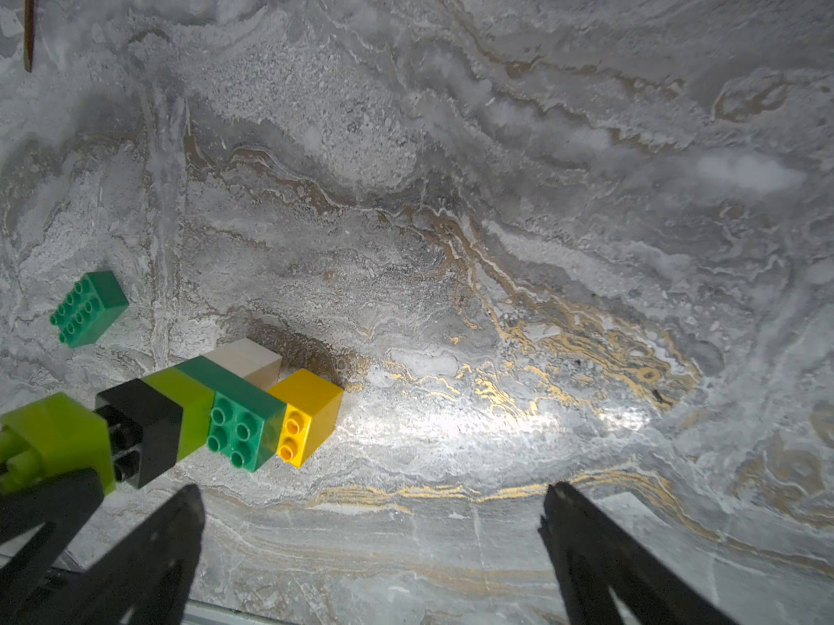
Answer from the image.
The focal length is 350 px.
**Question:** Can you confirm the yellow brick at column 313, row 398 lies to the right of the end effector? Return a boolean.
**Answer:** False

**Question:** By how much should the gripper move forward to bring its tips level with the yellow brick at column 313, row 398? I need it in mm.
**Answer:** 96 mm.

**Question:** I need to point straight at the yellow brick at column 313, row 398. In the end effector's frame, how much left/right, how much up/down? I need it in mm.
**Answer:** Left by 40 mm / down by 47 mm.

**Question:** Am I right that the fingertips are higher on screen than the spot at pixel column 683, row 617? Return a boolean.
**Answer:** True.

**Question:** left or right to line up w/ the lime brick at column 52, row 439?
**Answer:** Left.

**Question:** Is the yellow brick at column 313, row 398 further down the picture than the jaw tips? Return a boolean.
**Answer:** False.

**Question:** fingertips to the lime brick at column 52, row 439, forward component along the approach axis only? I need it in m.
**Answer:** 0.033 m.

